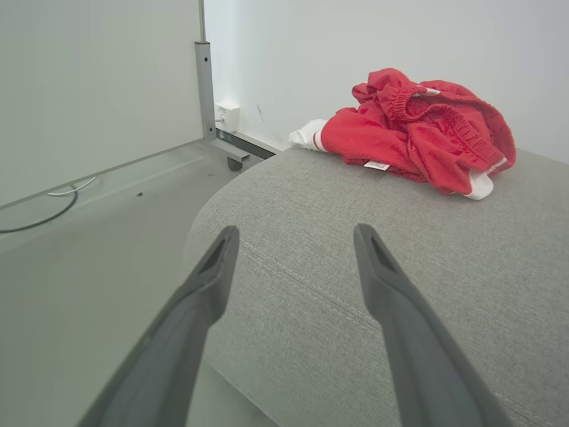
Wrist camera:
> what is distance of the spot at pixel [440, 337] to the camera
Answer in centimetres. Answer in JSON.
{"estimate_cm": 6.2}
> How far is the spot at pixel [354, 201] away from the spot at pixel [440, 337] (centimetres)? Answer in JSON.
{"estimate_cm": 24.3}
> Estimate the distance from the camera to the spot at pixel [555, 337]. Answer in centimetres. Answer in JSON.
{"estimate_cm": 19.0}
